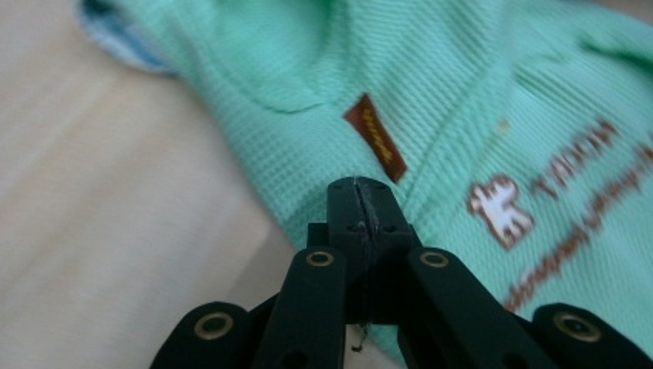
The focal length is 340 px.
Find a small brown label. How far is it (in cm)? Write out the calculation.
Pixel: (375, 137)
Opposite edges: (356, 105), (397, 181)
Apparent size = √((397 − 356)² + (181 − 105)²) = 86 px
Real size ≈ 2.7 cm
Depth = focal length × real size / apparent size = 340 × 2.7 / 86 = 10.7 cm
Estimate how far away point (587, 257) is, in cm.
9.8
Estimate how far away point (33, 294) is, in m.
0.102
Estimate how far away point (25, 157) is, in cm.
11.3
